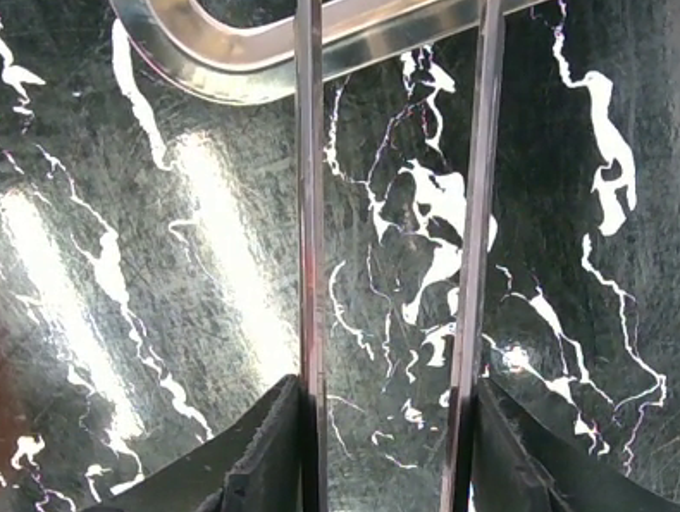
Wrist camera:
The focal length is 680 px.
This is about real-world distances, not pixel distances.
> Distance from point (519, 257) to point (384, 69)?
Around 7.5 cm, point to point.
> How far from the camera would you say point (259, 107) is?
The camera is 22.1 cm from point (259, 107).
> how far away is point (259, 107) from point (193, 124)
Best guess: 2.3 cm.
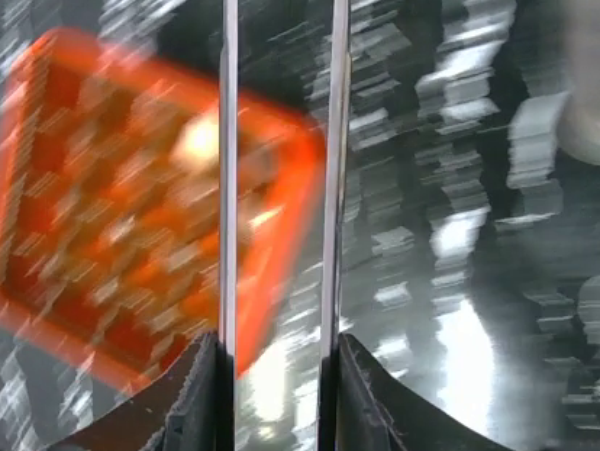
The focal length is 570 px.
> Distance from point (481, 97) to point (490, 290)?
Around 10.9 cm, point to point.
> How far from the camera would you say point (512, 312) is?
The camera is 32.9 cm from point (512, 312).
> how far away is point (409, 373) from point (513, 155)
Best guess: 14.3 cm.
